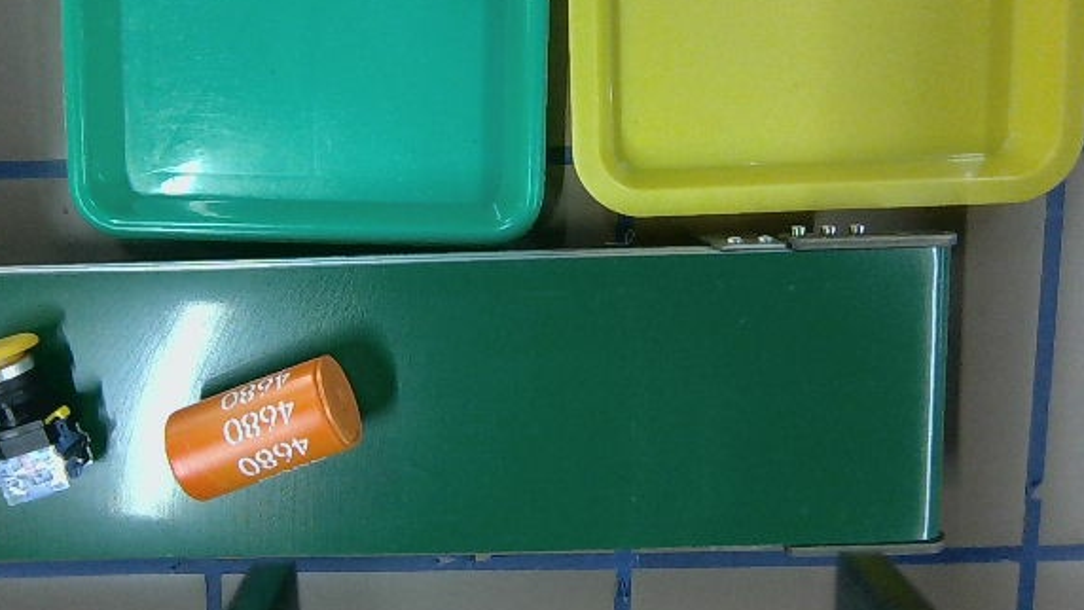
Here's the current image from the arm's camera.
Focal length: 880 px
1. So how far away from us is the orange cylinder in this picture, in m? Return JSON.
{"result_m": 0.407}
2. What's the overall length of the orange cylinder, in m? Return JSON.
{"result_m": 0.090}
3. Determine the physical width of the orange cylinder. Report lengths in m. Return JSON.
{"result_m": 0.046}
